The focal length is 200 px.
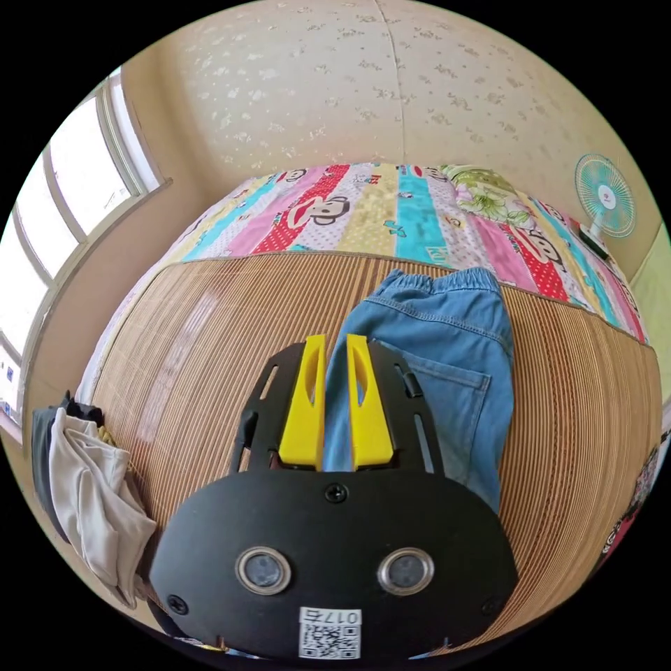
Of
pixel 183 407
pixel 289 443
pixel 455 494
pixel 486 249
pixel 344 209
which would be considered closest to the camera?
pixel 455 494

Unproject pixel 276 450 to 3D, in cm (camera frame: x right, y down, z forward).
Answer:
(-2.1, 3.8, 6.0)

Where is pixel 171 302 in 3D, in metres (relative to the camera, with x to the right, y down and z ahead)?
(-0.392, -0.094, 0.367)

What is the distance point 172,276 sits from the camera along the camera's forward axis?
43.3 centimetres

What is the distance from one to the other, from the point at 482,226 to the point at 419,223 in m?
0.185

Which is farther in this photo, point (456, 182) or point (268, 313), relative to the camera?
point (456, 182)

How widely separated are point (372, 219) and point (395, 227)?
6.1 cm

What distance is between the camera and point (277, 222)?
451mm

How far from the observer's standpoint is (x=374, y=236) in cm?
35.5

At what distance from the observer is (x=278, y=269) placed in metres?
0.339

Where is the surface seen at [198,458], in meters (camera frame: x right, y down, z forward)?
(-0.177, 0.151, 0.191)

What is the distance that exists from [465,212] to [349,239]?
364mm

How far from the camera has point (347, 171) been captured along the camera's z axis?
62.2 cm

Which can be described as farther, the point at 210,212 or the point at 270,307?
the point at 210,212

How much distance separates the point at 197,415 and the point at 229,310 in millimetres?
178

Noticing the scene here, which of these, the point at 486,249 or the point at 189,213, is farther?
the point at 189,213

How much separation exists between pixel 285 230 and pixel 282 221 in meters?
0.061

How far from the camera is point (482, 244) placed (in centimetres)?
32.5

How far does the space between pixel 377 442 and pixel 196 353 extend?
322 millimetres

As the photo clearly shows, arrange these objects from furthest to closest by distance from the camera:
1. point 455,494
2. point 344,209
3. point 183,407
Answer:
point 344,209 > point 183,407 > point 455,494

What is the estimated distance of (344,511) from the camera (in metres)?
0.040

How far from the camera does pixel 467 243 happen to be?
32.8 cm

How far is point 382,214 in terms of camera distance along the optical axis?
15.89 inches
